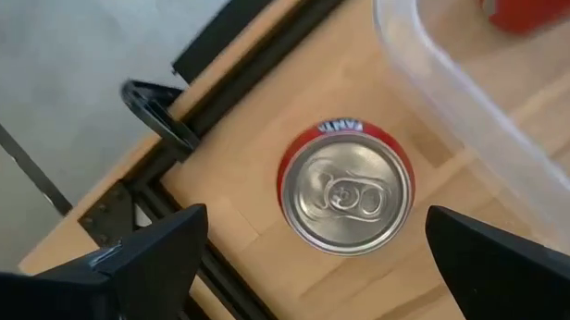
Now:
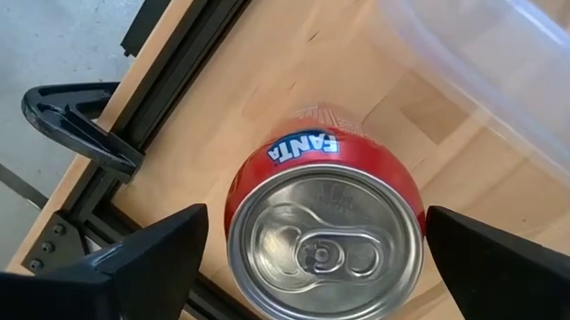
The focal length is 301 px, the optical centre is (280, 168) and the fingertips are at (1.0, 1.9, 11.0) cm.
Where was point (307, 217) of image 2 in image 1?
[337, 169]
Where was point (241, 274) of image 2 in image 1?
[286, 207]
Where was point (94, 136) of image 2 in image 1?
[166, 121]
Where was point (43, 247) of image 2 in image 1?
[100, 208]
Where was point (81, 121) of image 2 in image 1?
[159, 109]
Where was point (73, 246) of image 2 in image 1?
[125, 212]
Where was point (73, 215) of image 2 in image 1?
[131, 184]
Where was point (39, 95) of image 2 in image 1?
[133, 86]
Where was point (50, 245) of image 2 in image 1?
[105, 208]
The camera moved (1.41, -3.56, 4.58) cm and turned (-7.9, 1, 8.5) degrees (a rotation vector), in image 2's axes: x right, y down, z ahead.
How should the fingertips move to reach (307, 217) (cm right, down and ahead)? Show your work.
Match in image 1: (337, 169)
Lens distortion: small
Without the rotation = (337, 169) rotated by (7.9, -1, -8.5) degrees = (329, 119)
Parallax in y = 119 - 217 = -98 px
Pixels from centre = 119 - 168 = -49 px
Depth = (focal length * move down - pixels from centre * move ahead) / parallax = (301 * (-3.56) - (-49) * 4.58) / (-98) = (-1071.56 - (-224.42)) / (-98) = -847.14 / (-98) = 8.6 cm
Right of the camera = (x - centre x) * depth / focal length = (307 - 280) * 8.6 / 301 = 0.8 cm
Down from the camera = (y - centre y) * depth / focal length = (217 - 168) * 8.6 / 301 = 1.4 cm
From the fingertips = (right, down, depth) - fingertips = (0.8, 1.4, 8.6) - (1.0, 1.9, 11.0) = (-0.2, -0.5, -2.4) cm
Between the fingers? maybe
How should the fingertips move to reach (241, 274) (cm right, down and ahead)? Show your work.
Match in image 1: (286, 207)
Lens distortion: small
Without the rotation = (286, 207) rotated by (7.9, -1, -8.5) degrees = (283, 165)
Parallax in y = 165 - 274 = -109 px
Pixels from centre = 165 - 168 = -3 px
Depth = (focal length * move down - pixels from centre * move ahead) / parallax = (301 * (-3.56) - (-3) * 4.58) / (-109) = (-1071.56 - (-13.74)) / (-109) = -1057.82 / (-109) = 9.7 cm
Right of the camera = (x - centre x) * depth / focal length = (241 - 280) * 9.7 / 301 = -1.3 cm
Down from the camera = (y - centre y) * depth / focal length = (274 - 168) * 9.7 / 301 = 3.4 cm
From the fingertips = (right, down, depth) - fingertips = (-1.3, 3.4, 9.7) - (1.0, 1.9, 11.0) = (-2.3, 1.5, -1.3) cm
Between the fingers? maybe
